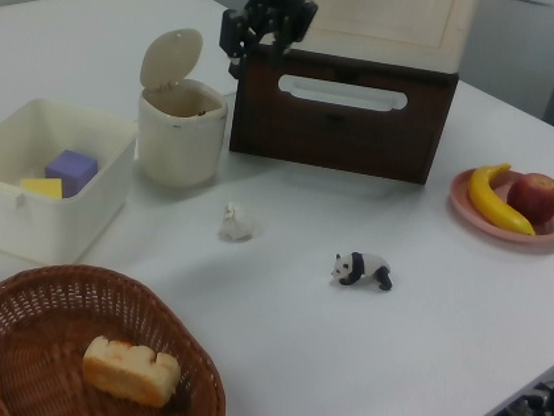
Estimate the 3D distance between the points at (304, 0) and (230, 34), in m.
0.101
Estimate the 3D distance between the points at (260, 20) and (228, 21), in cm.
4.3
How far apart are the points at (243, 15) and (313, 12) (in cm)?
11.2
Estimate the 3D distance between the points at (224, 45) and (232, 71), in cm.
4.7
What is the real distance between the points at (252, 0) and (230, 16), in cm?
3.5
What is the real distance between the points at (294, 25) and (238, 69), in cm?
10.4
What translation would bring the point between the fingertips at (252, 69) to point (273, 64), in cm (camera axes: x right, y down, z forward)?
3.0, -0.8, 0.9
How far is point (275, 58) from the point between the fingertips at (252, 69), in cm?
3.5
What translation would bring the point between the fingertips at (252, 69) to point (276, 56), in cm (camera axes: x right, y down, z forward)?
3.3, -1.8, -0.1
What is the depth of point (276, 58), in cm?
110.9
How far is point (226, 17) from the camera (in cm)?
101.4
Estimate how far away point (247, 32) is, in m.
1.047
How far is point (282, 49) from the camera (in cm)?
109.3
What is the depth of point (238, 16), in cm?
100.8
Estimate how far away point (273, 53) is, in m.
1.111
